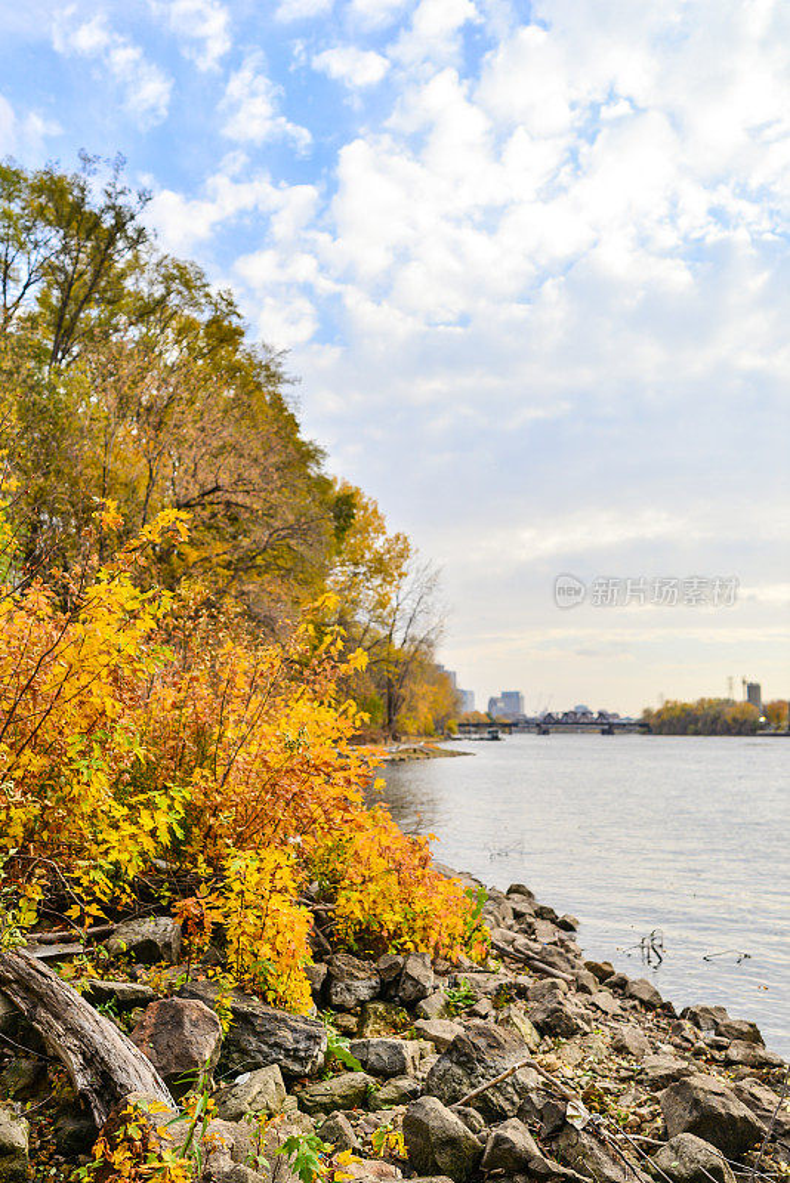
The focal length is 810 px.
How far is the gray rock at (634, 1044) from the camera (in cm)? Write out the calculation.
Opposite edges: (611, 1045), (651, 1045)
Real size ≈ 33.5 cm
Size in the image = 651 − 611 = 40 px
Distance from the camera = focal length × real size ÷ size in the image = 810 × 33.5 ÷ 40 = 678.4 cm
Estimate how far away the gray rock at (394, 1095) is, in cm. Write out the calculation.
Opposite edges: (368, 1099), (421, 1085)
Real size ≈ 34.5 cm
Size in the image = √((421 − 368)² + (1099 − 1085)²) = 55 px
Distance from the camera = focal length × real size ÷ size in the image = 810 × 34.5 ÷ 55 = 508.1 cm
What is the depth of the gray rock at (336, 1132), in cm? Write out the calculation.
Opposite edges: (317, 1134), (356, 1134)
Real size ≈ 21.4 cm
Size in the image = 356 − 317 = 39 px
Distance from the camera = focal length × real size ÷ size in the image = 810 × 21.4 ÷ 39 = 444.5 cm
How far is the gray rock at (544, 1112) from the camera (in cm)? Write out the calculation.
Opposite edges: (525, 1096), (560, 1129)
Real size ≈ 27.6 cm
Size in the image = √((560 − 525)² + (1129 − 1096)²) = 48 px
Distance from the camera = focal length × real size ÷ size in the image = 810 × 27.6 ÷ 48 = 465.8 cm
